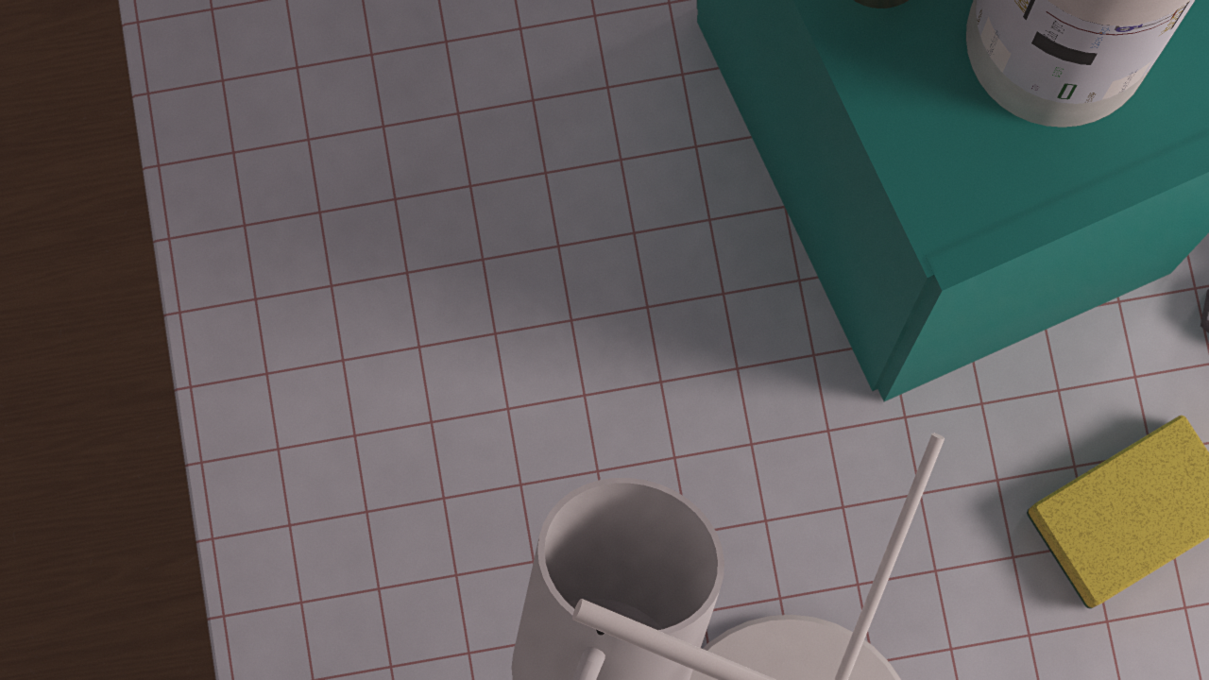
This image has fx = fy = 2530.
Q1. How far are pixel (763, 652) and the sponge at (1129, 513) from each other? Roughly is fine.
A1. 22 cm.

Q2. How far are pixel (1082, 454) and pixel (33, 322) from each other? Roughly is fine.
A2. 129 cm.

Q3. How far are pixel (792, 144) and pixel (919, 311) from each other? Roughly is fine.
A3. 17 cm.

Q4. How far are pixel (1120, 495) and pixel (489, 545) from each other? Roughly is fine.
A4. 37 cm.

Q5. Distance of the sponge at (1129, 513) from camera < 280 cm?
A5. Yes.

